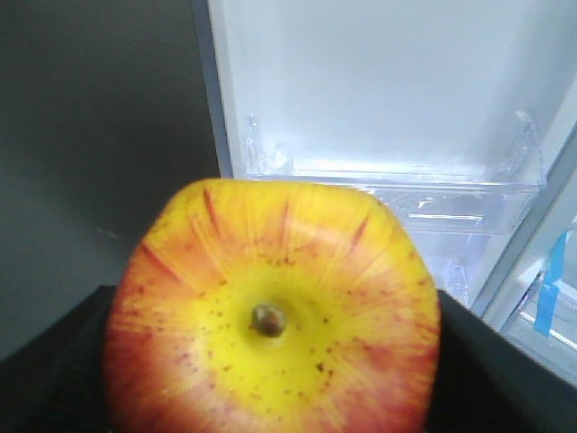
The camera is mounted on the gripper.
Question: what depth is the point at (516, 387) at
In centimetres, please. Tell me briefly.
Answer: Maybe 7.9 centimeters.

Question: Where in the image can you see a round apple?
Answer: (270, 330)

